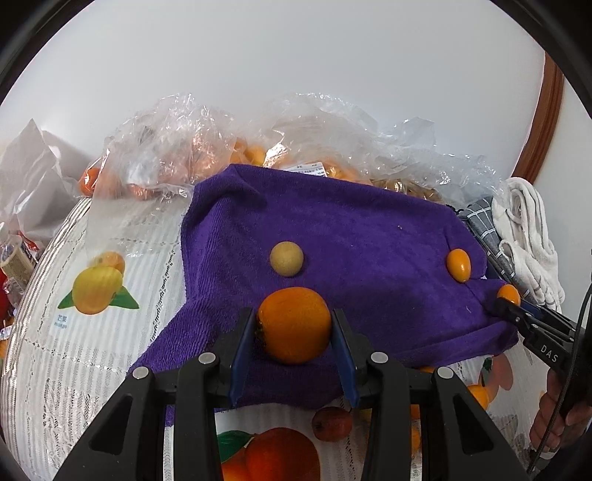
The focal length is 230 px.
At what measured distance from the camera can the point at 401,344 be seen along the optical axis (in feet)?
0.510

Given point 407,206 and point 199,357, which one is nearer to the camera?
point 199,357

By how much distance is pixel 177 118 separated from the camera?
20.4 cm

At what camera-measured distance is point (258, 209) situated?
0.750 feet

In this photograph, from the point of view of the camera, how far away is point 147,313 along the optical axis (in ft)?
0.450

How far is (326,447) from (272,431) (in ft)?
0.113

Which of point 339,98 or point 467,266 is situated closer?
point 467,266

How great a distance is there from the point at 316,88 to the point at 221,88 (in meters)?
0.143

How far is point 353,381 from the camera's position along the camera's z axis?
0.067 meters

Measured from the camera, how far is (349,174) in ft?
0.928

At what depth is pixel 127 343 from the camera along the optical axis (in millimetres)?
118

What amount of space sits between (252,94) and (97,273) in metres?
0.305

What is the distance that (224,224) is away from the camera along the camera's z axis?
0.168 m

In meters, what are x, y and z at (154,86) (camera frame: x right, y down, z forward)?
(-0.214, -0.264, 0.227)

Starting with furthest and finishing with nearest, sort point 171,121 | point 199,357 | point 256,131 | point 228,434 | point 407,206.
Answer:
point 407,206
point 256,131
point 171,121
point 228,434
point 199,357

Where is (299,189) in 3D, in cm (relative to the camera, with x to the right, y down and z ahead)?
(0.7, -7.5, 24.9)

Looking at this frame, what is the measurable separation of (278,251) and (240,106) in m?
0.253
